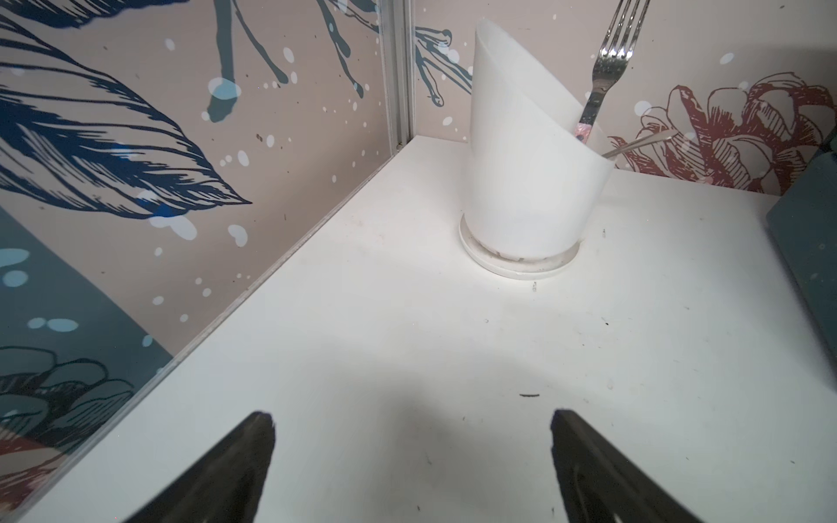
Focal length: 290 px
gripper advance to level with the fork @ 607,67: 8.6 inches
gripper advance to level with the white cutlery holder @ 526,181: 5.5 inches
Vertical direction from the tool axis to the fork @ 607,67 in wrist view: Up
Cam view up-or-down from the gripper's centerline for the white cutlery holder @ 526,181: Up
